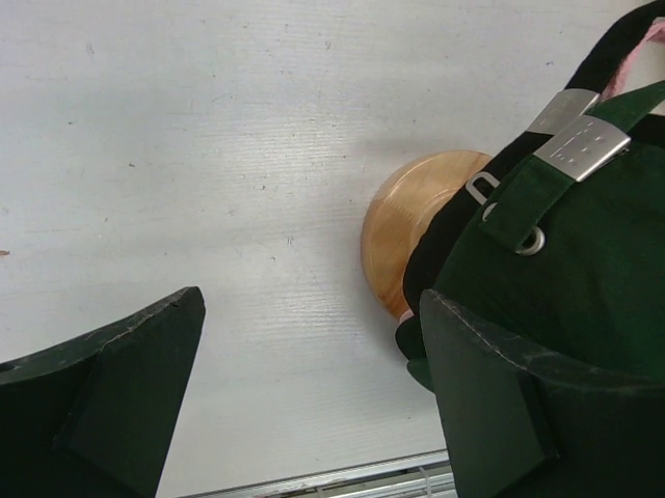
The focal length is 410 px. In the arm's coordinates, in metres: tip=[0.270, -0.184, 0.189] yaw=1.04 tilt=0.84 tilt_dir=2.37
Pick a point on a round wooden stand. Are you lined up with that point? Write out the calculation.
Round wooden stand: at (407, 201)
Spot straight below the gripper: (264, 257)
Error right in the picture ≈ 0.107 m
Error up in the picture ≈ 0.043 m
Picture right, in the arm's axes = (cos(yaw), sin(yaw)) = (cos(1.04), sin(1.04)) = (0.506, 0.862)
Picture up, in the arm's axes = (-sin(yaw), cos(yaw)) = (-0.862, 0.506)
Move = error right * picture right + error up * picture up = 0.107 * (0.506, 0.862) + 0.043 * (-0.862, 0.506) = (0.017, 0.114) m
Goal = tip + move = (0.270, -0.184) + (0.017, 0.114) = (0.287, -0.070) m
Length of the move = sqrt(0.017^2 + 0.114^2) = 0.115 m
Lined up (within 0.02 m)? 0.115 >= 0.02, so no
